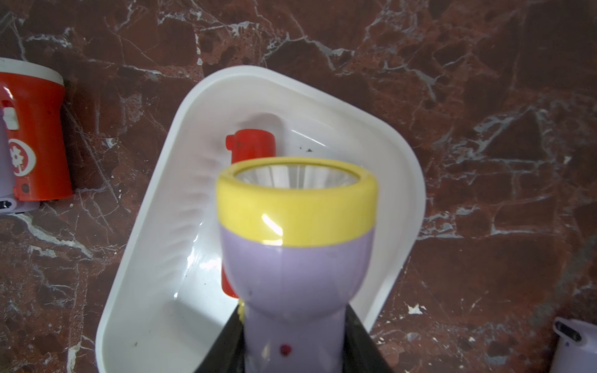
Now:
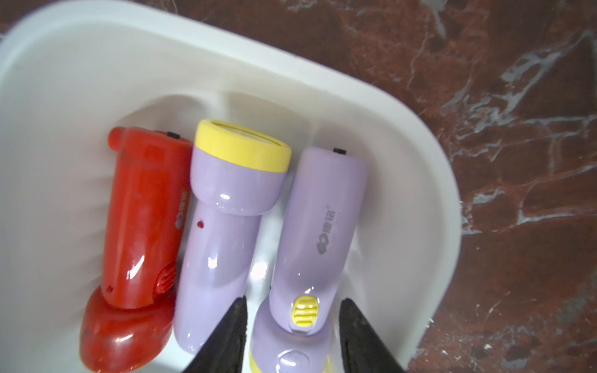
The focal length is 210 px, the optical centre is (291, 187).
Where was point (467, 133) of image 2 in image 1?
[451, 163]
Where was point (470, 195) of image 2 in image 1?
[454, 208]
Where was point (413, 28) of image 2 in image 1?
[414, 93]
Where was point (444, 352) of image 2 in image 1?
[434, 339]
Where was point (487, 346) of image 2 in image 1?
[471, 339]
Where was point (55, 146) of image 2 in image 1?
[201, 135]
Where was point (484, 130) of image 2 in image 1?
[463, 162]
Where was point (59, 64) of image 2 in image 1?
[223, 94]
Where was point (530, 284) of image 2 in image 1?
[504, 286]
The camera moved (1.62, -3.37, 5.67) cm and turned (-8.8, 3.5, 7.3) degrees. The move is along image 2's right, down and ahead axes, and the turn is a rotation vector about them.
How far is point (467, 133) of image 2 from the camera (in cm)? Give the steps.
Match in image 1: (451, 163)
Lens distortion: small
With the camera's turn undone = (451, 163) rotated by (8.8, -3.5, -7.3) degrees = (431, 112)
Parallax in x = 431 - 467 = -36 px
Pixels from centre = 431 - 291 = 140 px
Depth = (focal length * move right - pixels from centre * move ahead) / parallax = (210 * 1.62 - 140 * 5.67) / (-36) = (340.2 - 793.8) / (-36) = -453.6 / (-36) = 12.6 cm
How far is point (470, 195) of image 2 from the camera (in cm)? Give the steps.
Match in image 1: (454, 208)
Lens distortion: small
With the camera's turn undone = (454, 208) rotated by (8.8, -3.5, -7.3) degrees = (434, 156)
Parallax in y = 156 - 195 = -39 px
Pixels from centre = 156 - 187 = -31 px
Depth = (focal length * move down - pixels from centre * move ahead) / parallax = (210 * (-3.37) - (-31) * 5.67) / (-39) = (-707.7 - (-175.77)) / (-39) = -531.93 / (-39) = 13.6 cm
